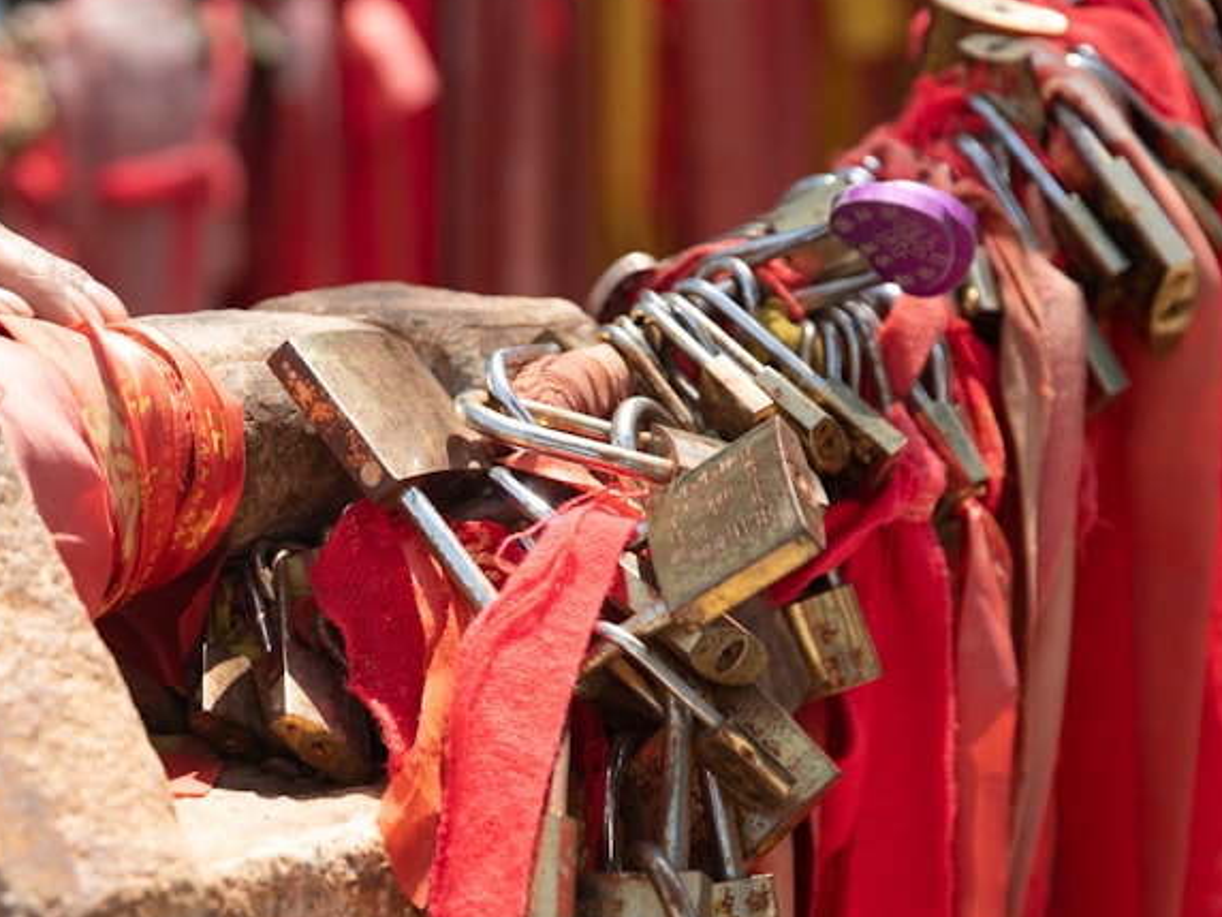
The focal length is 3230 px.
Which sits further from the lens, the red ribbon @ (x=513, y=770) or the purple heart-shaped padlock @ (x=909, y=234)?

The purple heart-shaped padlock

